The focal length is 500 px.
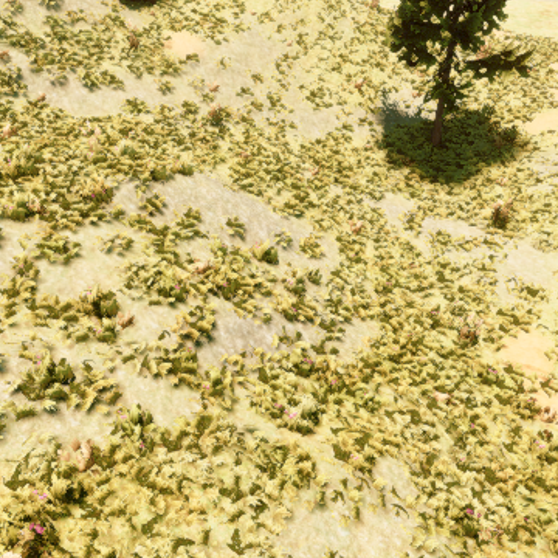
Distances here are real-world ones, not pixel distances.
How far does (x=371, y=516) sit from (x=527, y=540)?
2.74 metres

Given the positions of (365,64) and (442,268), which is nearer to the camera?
(442,268)

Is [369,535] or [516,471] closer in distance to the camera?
[369,535]

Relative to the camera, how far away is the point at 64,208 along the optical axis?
10.4 metres

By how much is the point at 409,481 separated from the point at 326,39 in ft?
68.9

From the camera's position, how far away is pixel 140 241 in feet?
34.9

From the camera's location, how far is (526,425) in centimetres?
1092

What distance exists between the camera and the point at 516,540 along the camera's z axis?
25.1ft

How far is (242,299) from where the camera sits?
406 inches

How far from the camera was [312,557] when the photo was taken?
5.96 meters

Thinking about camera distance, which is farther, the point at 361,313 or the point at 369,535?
the point at 361,313

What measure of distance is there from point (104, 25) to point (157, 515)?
63.5 ft

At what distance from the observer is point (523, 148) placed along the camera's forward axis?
68.9ft

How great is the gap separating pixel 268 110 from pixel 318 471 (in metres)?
16.2

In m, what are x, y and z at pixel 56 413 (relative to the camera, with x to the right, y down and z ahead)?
(-3.23, 1.93, 6.68)

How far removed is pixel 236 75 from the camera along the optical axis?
20.7m

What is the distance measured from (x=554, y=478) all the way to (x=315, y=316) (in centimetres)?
565

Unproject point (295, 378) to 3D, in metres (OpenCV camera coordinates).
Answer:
(0.28, 1.89, 9.13)

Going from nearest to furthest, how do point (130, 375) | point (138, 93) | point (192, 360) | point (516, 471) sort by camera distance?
point (130, 375) < point (192, 360) < point (516, 471) < point (138, 93)

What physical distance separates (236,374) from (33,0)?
16959 mm

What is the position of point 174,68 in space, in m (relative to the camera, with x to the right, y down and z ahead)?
(-3.94, -7.49, 19.40)

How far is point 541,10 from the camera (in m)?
39.0

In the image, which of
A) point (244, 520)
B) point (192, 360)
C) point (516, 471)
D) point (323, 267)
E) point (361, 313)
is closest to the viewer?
point (244, 520)
